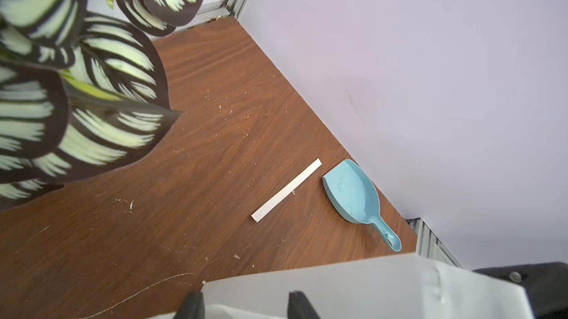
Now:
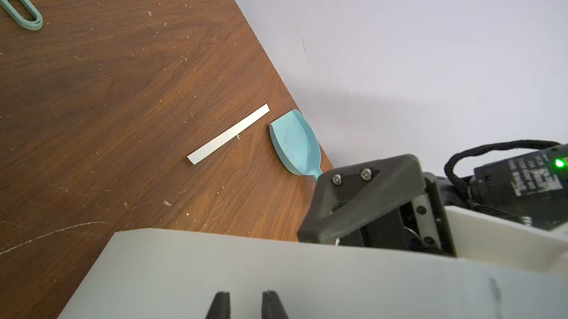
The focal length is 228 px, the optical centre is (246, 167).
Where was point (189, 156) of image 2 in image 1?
[253, 215]
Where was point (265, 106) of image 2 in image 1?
[317, 161]
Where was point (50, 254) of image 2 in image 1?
[159, 298]
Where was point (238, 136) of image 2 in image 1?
[293, 192]
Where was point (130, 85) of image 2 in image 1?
[207, 163]
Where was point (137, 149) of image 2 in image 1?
[213, 213]
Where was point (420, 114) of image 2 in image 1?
[495, 153]
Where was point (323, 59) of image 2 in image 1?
[371, 110]
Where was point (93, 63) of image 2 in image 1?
[184, 152]
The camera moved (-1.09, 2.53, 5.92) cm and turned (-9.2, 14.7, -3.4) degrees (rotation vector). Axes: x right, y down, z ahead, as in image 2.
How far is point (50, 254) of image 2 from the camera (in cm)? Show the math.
In image 1: (159, 298)
Lens distortion: small, but non-square pixels can throw off triangulation
Depth ~ 19.6 cm
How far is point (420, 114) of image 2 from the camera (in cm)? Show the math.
In image 1: (495, 153)
Lens distortion: small
Corrected for the turn = (495, 153) rotated by (9.2, -14.7, 3.4) degrees = (397, 133)
Disparity in x = 397 - 420 = -23 px
Pixels from centre = 397 - 246 = 151 px
Depth = (focal length * move right - pixels from centre * move ahead) / disparity = (228 * (-1.09) - 151 * 5.92) / (-23) = (-248.52 - 893.92) / (-23) = -1142.44 / (-23) = 49.7 cm
